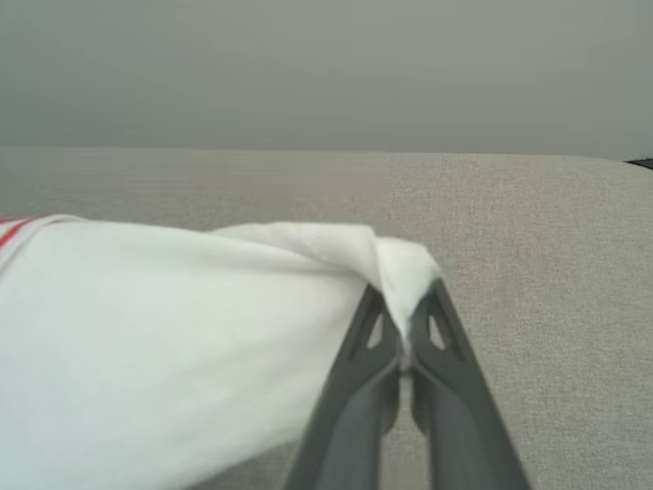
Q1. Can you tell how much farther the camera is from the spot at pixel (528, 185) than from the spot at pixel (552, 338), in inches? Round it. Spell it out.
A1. Four inches

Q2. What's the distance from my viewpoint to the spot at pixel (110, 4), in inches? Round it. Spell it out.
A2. Twenty-four inches

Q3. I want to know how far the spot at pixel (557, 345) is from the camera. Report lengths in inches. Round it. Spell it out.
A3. Thirteen inches

